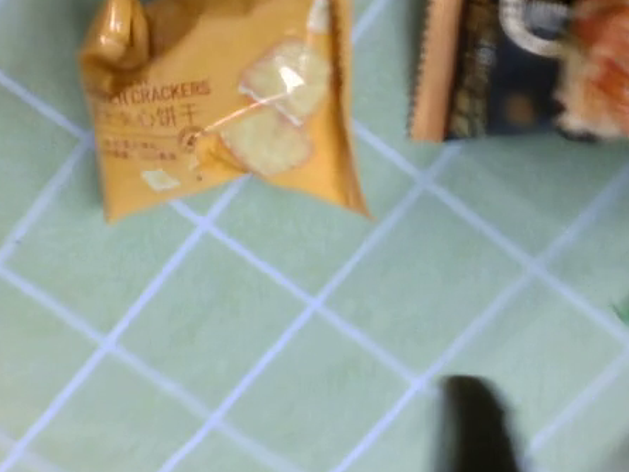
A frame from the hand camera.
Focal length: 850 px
how about the small orange cracker packet at (221, 89), is it farther than 49 cm from the camera
Answer: nope
how about the dark brown-edged packet at (502, 47), is it farther than 30 cm from the camera
Answer: nope
how about the spot at (239, 267), is it farther than 14 cm from the camera
Answer: yep
how about the spot at (322, 342), is it farther than 34 cm from the camera
Answer: nope
how about the spot at (445, 338), is it farther than 59 cm from the camera
Answer: nope
how about the spot at (458, 345), is it farther than 20 cm from the camera
Answer: yep
camera to the spot at (338, 72) distance pls
Answer: About 21.8 cm.
please estimate depth for the spot at (412, 411)
Answer: Close to 26.2 cm.
